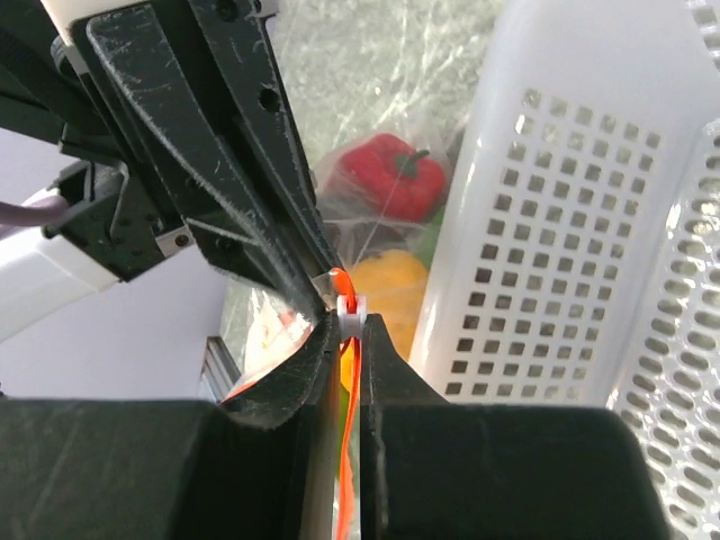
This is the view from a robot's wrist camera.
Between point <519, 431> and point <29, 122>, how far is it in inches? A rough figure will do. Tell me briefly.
The actual distance between point <29, 122> and point <519, 431> is close to 11in.
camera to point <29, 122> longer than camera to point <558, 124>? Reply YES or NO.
YES
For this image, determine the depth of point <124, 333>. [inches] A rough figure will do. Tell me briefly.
The camera is separated from point <124, 333> by 29in.
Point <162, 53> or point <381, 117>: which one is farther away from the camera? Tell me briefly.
Between point <381, 117> and point <162, 53>, the one that lies farther from the camera is point <381, 117>.
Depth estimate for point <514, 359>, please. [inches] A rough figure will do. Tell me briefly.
The estimated depth of point <514, 359> from the camera is 8in.
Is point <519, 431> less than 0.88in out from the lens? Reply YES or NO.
NO
